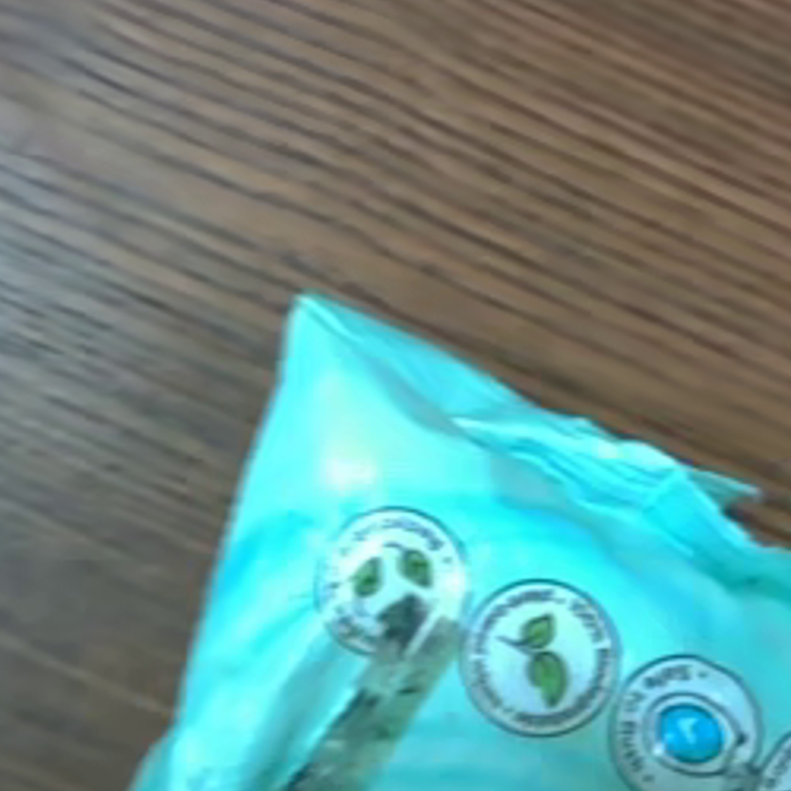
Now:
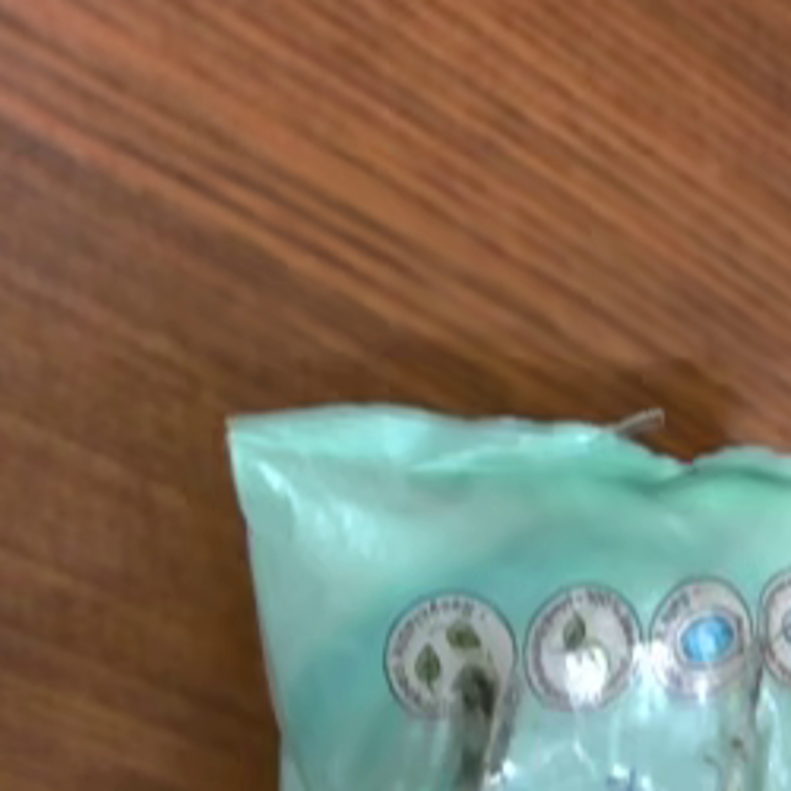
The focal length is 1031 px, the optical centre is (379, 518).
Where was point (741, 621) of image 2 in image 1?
moved
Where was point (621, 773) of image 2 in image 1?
moved
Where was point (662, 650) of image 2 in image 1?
moved
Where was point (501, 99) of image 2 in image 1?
out of view
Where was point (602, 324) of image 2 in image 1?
out of view
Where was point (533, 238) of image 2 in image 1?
out of view
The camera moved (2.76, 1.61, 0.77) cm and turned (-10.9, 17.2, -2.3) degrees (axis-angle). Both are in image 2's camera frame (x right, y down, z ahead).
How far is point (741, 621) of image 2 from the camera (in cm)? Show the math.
Same point in image 1: it moved, so can't triangulate
Depth ≈ 11.2 cm
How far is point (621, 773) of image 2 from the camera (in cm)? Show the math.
Same point in image 1: it moved, so can't triangulate
Depth ≈ 10.5 cm
